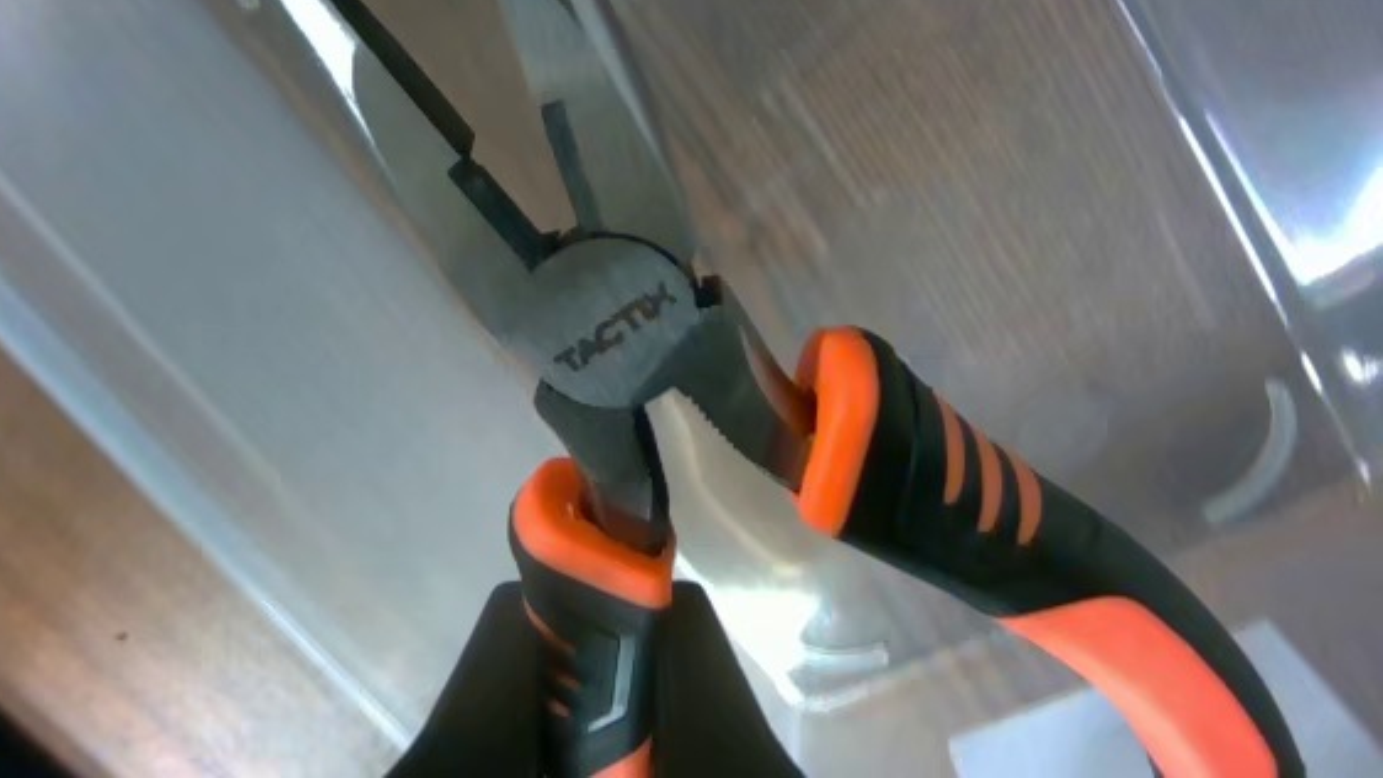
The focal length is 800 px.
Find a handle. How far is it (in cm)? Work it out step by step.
Position in the image: (599, 589)
Opposite edges: (530, 617), (658, 617)
Size in pixels = 658 - 530 = 128 px
Actual size ≈ 1.2 cm
Depth = focal length × actual size / size in pixels = 800 × 1.2 / 128 = 7.5 cm
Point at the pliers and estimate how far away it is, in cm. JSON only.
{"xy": [626, 326], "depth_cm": 7.5}
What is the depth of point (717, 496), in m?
0.225
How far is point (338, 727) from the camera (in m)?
0.285
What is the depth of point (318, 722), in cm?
28.5
